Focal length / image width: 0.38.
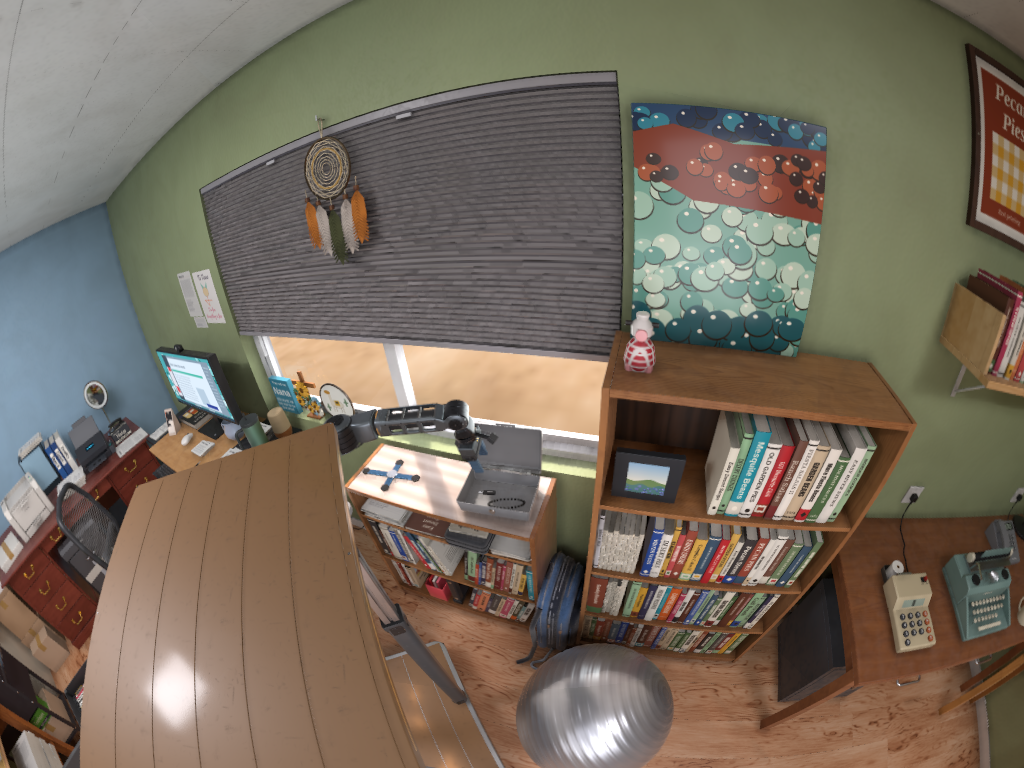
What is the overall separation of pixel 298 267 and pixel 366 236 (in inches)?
16.53

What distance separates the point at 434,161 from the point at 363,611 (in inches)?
40.56

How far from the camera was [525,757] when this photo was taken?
1.036 m

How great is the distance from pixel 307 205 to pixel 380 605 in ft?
3.903

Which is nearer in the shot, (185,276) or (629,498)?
(629,498)

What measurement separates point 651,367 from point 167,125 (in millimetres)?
2295

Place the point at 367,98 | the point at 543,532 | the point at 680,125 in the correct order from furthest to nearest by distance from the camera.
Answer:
the point at 543,532 > the point at 367,98 > the point at 680,125

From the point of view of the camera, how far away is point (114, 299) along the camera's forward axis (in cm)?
190.1

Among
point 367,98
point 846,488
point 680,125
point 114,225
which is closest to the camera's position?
point 680,125

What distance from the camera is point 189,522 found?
1.762 feet

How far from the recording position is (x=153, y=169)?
1261 mm

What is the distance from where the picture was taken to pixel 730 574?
0.964 meters

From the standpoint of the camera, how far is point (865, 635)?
0.633 m

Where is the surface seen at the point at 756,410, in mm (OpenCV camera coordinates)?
(485, 53, 667)

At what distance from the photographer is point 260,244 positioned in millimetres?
1290

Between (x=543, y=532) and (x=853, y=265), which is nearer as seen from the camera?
(x=853, y=265)

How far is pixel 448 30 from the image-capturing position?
69.4 centimetres

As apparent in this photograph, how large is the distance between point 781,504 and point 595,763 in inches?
35.91

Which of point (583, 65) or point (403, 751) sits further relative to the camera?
point (583, 65)

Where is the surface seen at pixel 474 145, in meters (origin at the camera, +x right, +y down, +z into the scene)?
(-0.097, -0.615, 0.873)

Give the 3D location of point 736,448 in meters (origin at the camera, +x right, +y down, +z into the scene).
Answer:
(0.490, 0.141, 0.746)

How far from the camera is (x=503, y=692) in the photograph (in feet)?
4.275

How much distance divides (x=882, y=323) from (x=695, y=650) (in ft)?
4.784
